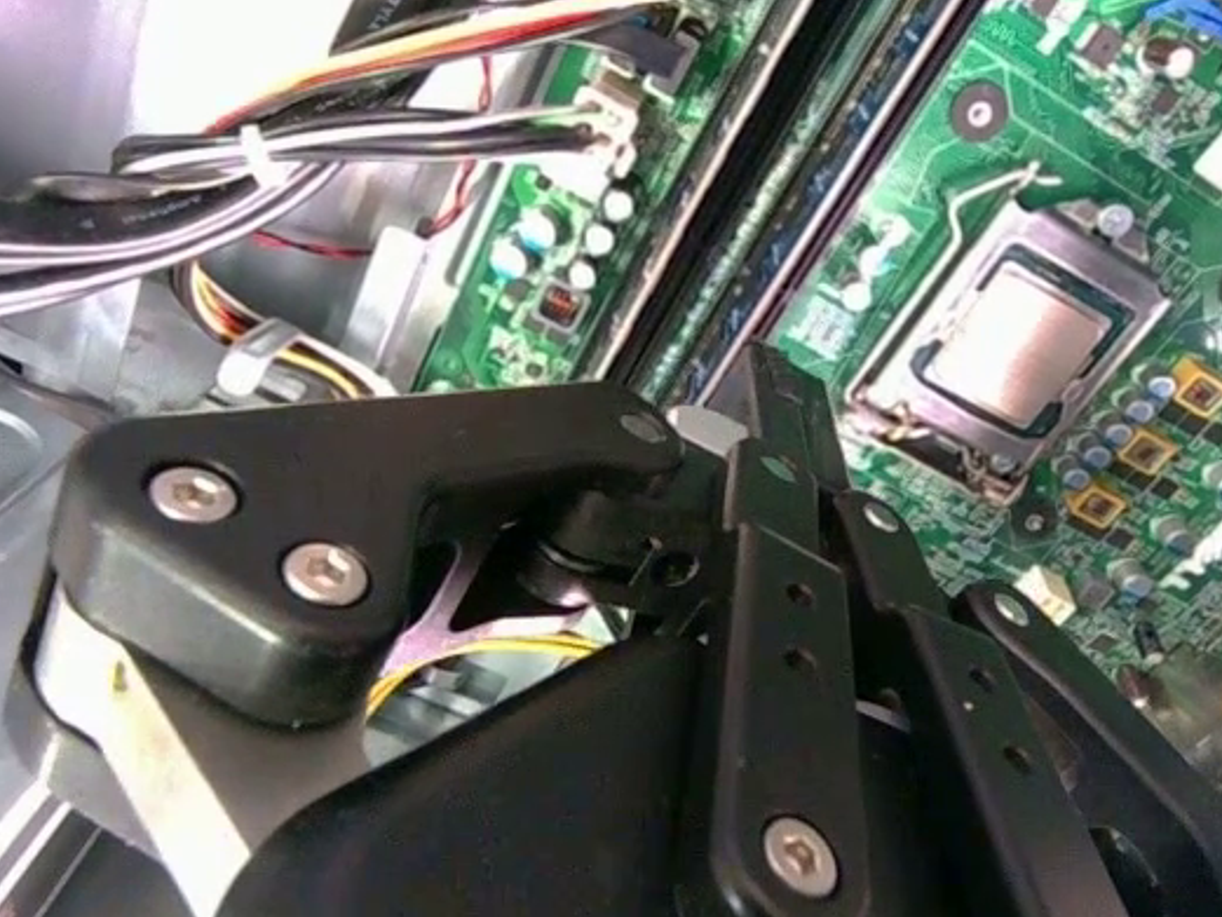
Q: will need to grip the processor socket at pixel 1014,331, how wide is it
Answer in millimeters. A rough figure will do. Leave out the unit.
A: 65
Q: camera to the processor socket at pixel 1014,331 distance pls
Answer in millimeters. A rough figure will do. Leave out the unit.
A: 210
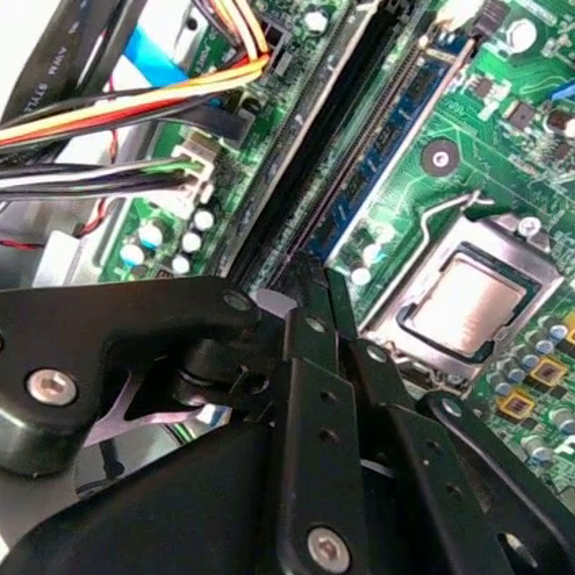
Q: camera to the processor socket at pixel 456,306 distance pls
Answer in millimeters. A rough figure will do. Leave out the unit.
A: 189
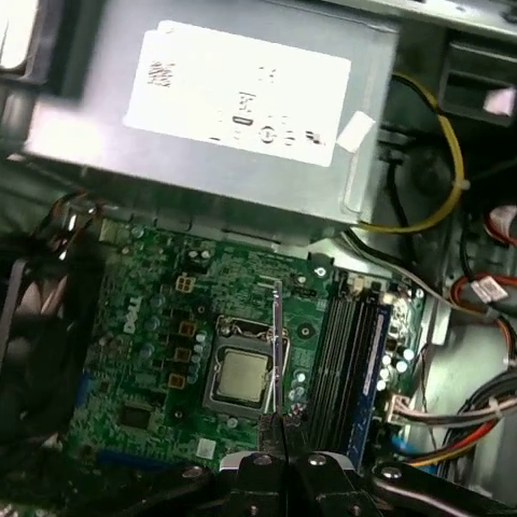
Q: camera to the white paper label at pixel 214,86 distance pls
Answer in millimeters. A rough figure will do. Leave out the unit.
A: 161
